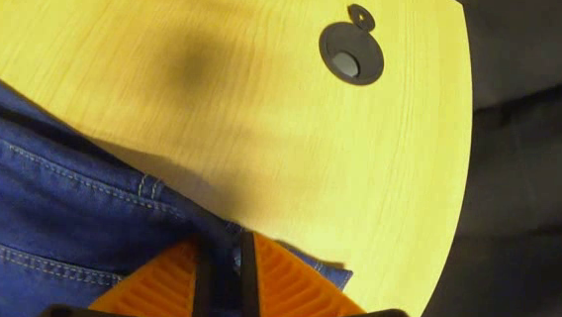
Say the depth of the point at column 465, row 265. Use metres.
0.482

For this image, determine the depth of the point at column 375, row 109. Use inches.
8.7

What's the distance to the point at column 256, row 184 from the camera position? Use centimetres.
18.4

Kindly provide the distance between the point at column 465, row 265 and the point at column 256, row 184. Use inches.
20.2

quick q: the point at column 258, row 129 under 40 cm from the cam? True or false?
True

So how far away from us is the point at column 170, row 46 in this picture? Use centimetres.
17.6

